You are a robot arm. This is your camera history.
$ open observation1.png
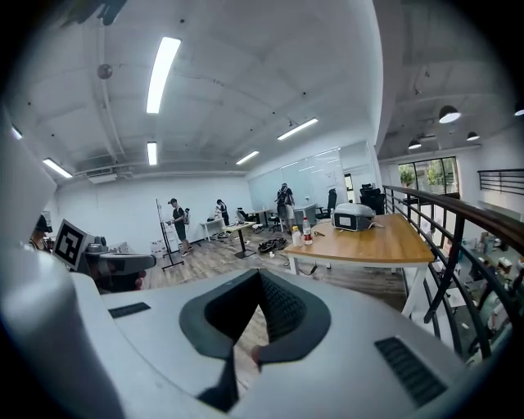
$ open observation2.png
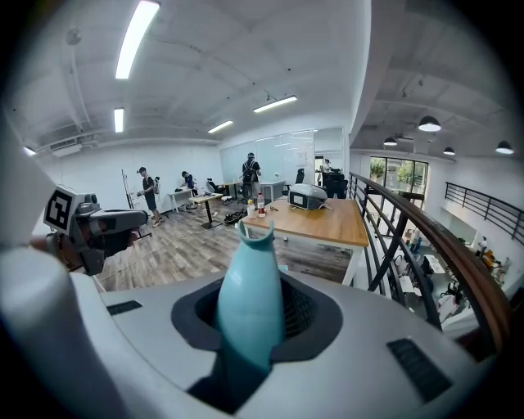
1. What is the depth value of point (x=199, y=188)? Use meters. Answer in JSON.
{"result_m": 5.31}
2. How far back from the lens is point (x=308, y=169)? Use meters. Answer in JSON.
{"result_m": 3.81}
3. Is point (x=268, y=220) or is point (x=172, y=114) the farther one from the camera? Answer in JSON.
{"result": "point (x=172, y=114)"}
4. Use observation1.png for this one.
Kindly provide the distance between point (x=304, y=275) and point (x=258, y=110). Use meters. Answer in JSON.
{"result_m": 4.16}
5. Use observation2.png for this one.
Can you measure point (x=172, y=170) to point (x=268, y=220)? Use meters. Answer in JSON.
{"result_m": 5.07}
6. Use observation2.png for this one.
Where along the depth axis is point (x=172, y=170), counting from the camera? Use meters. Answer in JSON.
{"result_m": 4.24}
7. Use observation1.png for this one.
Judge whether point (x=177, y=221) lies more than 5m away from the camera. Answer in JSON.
{"result": false}
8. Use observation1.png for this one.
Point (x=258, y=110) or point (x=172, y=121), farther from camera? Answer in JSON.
{"result": "point (x=258, y=110)"}
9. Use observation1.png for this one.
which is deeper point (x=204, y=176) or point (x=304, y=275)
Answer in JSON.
{"result": "point (x=204, y=176)"}
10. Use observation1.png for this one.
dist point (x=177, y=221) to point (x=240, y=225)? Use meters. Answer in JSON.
{"result_m": 2.23}
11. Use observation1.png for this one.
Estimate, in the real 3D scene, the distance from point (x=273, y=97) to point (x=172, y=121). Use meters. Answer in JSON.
{"result_m": 2.76}
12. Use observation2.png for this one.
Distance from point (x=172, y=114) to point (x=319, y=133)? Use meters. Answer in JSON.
{"result_m": 5.37}
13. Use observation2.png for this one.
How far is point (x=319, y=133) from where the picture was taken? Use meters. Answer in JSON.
{"result_m": 3.83}
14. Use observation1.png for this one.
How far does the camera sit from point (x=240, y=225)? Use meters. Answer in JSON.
{"result_m": 2.70}
